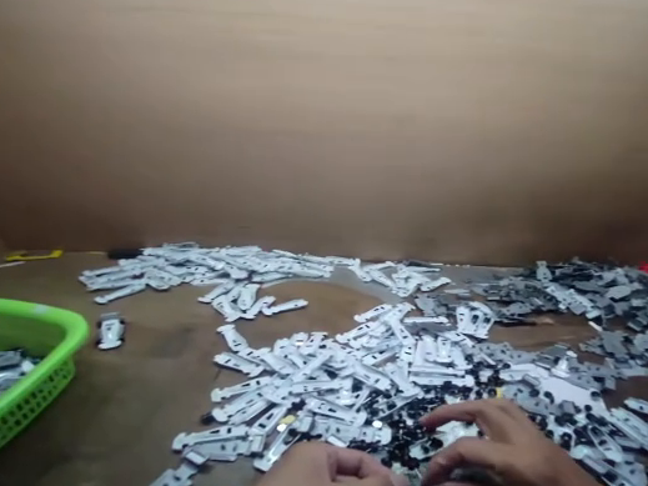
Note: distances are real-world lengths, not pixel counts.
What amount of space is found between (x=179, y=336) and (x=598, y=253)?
66.8 cm

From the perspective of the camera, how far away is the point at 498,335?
17.82 inches

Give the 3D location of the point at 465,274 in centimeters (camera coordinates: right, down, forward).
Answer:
(23.3, 6.8, 61.0)

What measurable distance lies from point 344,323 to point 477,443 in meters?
0.28

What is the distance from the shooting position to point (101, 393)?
0.41 m

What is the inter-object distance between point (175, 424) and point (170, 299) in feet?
0.81

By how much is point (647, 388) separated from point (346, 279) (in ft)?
1.39

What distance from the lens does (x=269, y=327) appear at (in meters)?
0.49

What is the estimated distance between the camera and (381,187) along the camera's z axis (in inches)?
24.20

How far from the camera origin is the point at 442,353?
16.71 inches

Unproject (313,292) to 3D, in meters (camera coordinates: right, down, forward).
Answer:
(-0.012, 0.096, 0.576)

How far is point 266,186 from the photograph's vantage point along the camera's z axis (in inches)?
25.34

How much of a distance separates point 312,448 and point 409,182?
0.48 m

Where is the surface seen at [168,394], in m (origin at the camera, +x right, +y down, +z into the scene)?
(-0.150, 0.198, 0.402)

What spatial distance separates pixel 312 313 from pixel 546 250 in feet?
1.40

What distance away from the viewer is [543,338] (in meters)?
0.44

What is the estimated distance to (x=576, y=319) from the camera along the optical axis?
1.581ft

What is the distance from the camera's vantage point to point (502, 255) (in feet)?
2.08
